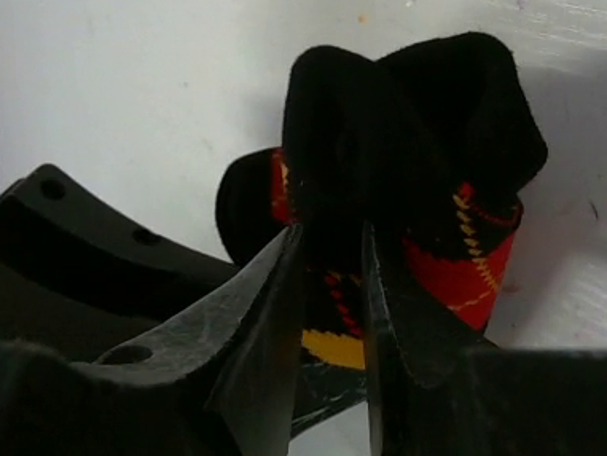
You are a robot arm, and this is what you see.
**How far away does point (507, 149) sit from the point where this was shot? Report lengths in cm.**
12.7 cm

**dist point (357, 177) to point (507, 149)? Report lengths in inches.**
1.3 in

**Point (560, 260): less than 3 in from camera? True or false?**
False

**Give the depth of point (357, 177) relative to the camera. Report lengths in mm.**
141 mm

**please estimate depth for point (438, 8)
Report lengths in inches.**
6.5 in

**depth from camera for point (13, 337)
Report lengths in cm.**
16.9 cm

